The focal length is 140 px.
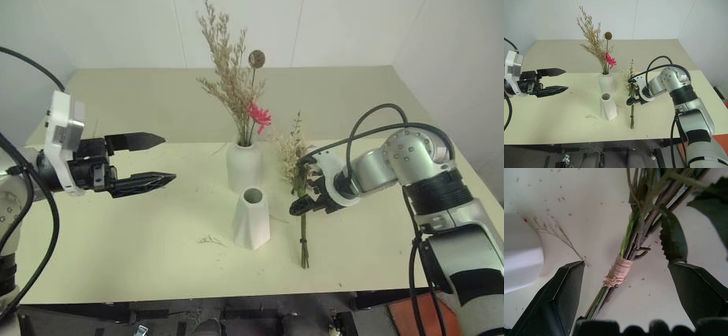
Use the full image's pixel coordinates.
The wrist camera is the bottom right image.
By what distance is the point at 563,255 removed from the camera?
0.15 meters

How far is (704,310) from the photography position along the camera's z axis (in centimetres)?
7.0

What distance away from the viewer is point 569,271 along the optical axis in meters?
0.08

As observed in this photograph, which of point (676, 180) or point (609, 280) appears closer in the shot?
point (676, 180)

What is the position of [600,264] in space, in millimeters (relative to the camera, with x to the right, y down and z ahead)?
(-14, 12, 133)

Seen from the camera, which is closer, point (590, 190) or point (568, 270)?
point (568, 270)

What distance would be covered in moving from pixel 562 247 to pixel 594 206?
0.06 metres

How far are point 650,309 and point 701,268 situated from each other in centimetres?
6.4

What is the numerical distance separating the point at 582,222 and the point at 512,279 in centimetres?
8.4

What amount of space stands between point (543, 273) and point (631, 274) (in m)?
0.10

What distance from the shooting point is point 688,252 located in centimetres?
10.0

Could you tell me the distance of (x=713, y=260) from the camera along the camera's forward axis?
99 mm

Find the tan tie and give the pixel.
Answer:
[619, 271]

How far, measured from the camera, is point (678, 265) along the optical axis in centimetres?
9.1

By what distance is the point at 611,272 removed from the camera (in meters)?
0.11

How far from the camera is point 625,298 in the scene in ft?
0.42

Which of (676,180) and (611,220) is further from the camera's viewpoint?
(611,220)

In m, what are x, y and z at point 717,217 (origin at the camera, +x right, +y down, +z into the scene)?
(0.070, -0.023, 0.093)
